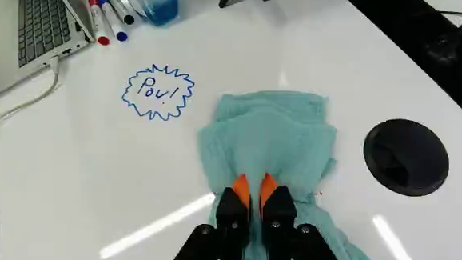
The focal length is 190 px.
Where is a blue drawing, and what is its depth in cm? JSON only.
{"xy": [157, 94], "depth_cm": 27.7}
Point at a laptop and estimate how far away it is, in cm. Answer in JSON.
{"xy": [44, 19], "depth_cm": 33.7}
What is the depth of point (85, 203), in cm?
23.8
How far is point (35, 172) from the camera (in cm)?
25.8
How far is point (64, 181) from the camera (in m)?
0.250
